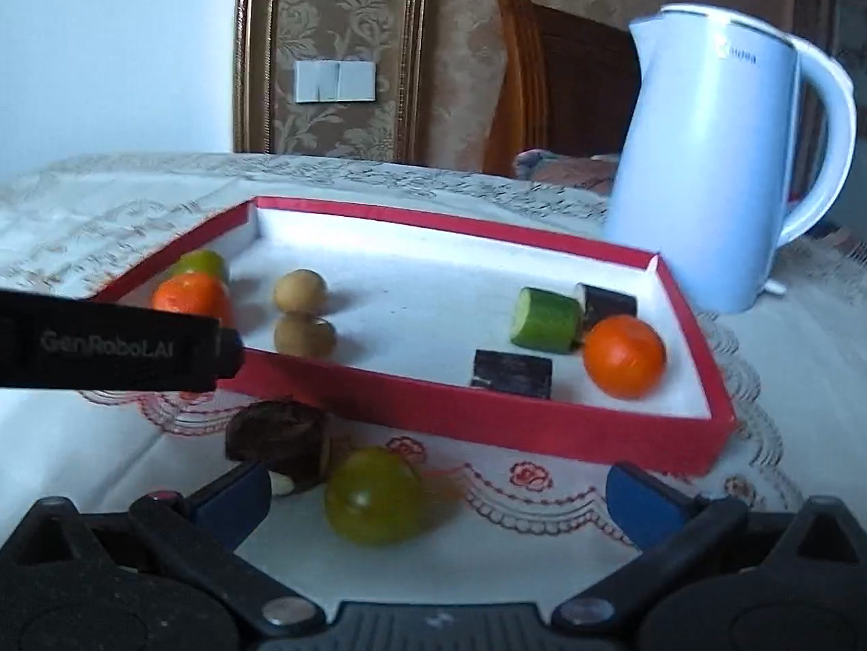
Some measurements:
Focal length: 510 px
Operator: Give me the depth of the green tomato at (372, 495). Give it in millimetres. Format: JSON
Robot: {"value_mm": 151}
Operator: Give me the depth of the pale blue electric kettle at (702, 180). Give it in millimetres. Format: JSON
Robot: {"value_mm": 324}
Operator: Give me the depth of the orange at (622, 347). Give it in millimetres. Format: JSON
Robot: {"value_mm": 230}
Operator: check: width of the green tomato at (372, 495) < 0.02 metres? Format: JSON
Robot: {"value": false}
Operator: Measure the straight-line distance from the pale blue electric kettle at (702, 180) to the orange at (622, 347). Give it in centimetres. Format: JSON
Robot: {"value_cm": 18.6}
